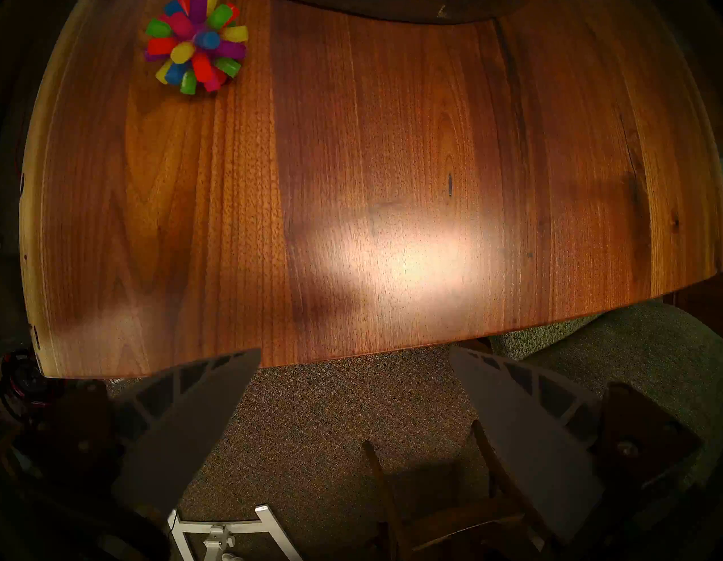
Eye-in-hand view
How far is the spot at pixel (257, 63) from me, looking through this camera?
Somewhere near 7.7 in.
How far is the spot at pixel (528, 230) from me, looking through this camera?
Somewhere near 9.6 in.
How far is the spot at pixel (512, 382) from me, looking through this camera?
Somewhere near 2.9 in.
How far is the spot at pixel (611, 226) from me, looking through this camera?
Somewhere near 10.2 in.
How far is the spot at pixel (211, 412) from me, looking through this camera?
Somewhere near 3.0 in.
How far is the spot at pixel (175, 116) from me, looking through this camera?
Somewhere near 7.5 in.
